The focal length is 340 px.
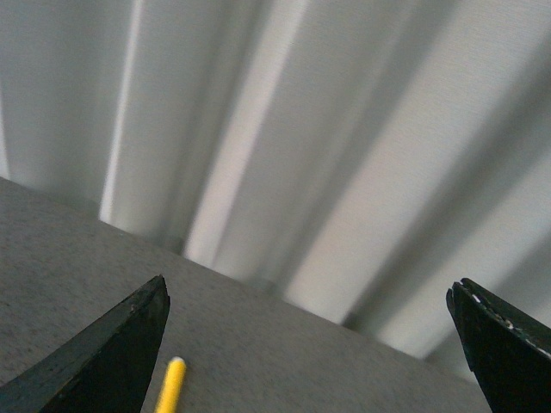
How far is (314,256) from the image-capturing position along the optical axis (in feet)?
1.542

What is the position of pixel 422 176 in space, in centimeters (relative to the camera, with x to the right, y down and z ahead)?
(16.1, -3.7, 37.7)

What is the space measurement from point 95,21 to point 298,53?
0.253 meters

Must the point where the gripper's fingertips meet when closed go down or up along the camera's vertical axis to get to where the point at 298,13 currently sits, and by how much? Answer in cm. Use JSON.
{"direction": "up", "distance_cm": 20.3}

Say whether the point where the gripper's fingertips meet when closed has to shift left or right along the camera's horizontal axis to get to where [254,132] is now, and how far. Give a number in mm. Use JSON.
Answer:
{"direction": "left", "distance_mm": 31}

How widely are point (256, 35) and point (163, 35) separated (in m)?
0.097

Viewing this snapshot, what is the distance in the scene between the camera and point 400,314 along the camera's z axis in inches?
19.63

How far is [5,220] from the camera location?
449 mm

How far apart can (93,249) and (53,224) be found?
0.072 metres

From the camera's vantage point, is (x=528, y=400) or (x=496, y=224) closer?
(x=528, y=400)

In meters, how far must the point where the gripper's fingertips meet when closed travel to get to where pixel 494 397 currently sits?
0.053

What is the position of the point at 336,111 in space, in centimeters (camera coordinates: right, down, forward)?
(6.8, -11.2, 38.5)

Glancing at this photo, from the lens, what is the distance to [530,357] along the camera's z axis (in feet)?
0.231

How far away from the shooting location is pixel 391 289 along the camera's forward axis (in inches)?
19.82

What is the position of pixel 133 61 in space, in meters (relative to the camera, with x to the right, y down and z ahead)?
(-0.149, -0.157, 0.358)

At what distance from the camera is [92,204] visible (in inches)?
20.56

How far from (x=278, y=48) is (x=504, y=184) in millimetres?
295

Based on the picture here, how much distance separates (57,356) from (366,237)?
394mm

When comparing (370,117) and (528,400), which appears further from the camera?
(370,117)

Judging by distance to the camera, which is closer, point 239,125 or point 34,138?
point 239,125

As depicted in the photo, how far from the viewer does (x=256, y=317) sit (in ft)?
1.551

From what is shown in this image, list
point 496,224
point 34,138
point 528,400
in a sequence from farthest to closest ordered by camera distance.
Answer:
1. point 34,138
2. point 496,224
3. point 528,400

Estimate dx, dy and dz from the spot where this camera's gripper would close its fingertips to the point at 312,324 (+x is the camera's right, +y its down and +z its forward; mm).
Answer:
(45, 145, 401)

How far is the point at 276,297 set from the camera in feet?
1.723

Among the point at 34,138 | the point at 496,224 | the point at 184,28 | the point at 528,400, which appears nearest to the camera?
the point at 528,400

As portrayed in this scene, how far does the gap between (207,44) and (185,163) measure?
0.153 meters

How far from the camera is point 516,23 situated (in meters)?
0.299
